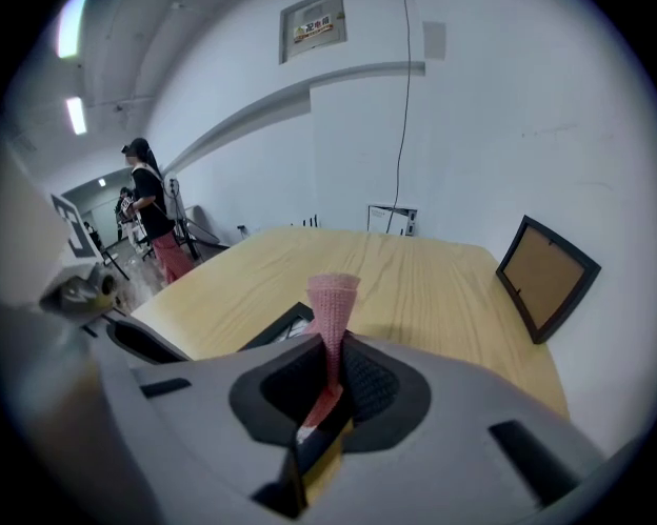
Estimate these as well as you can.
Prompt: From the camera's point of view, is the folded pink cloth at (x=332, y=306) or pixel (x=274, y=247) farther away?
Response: Pixel (x=274, y=247)

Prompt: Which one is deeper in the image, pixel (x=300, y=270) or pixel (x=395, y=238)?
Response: Pixel (x=395, y=238)

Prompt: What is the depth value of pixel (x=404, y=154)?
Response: About 27.7 inches

